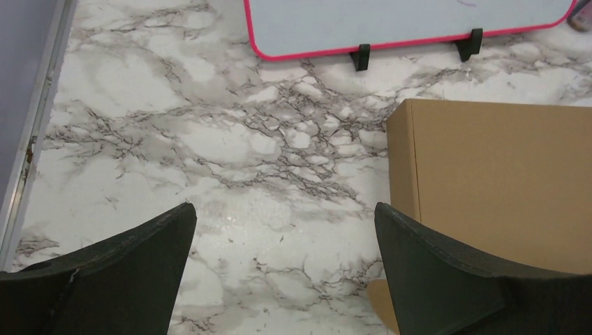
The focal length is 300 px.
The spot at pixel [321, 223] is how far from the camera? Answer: 0.341 m.
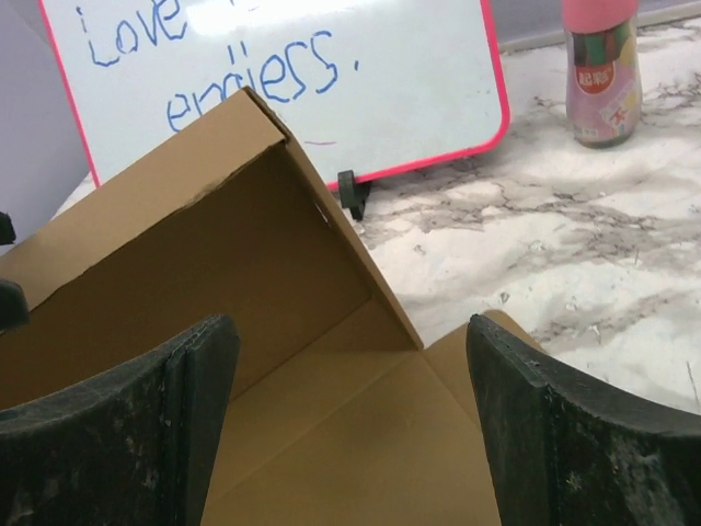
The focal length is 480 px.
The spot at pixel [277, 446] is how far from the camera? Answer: 0.309 m.
